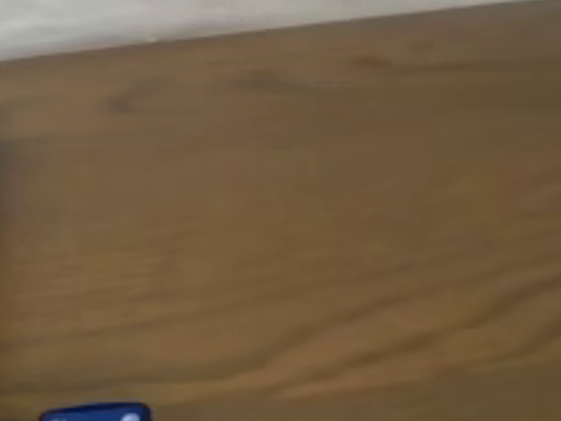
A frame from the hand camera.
The camera sees the spot at pixel (356, 117) at a depth of 51 centimetres.
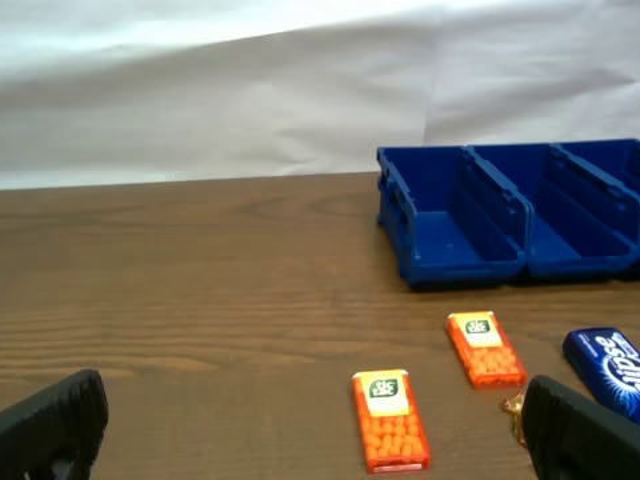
The camera sees the spot at pixel (631, 447) at a depth of 7 centimetres.
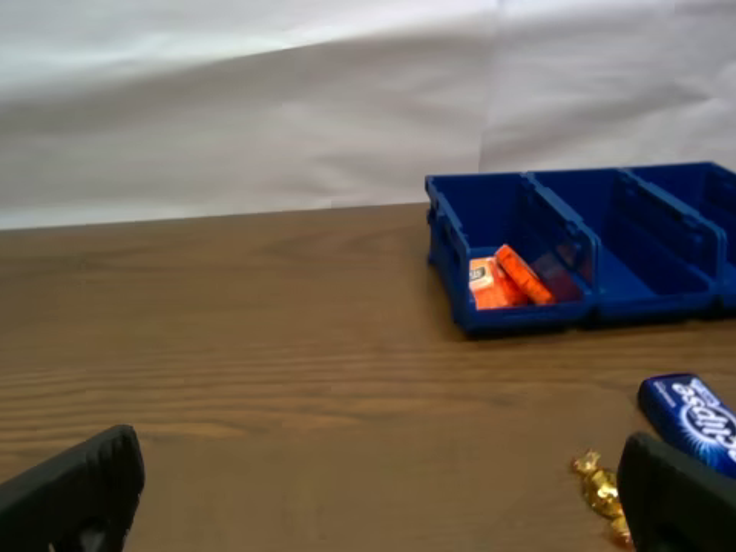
The camera sees the spot at pixel (129, 377) at a depth of 36 centimetres.
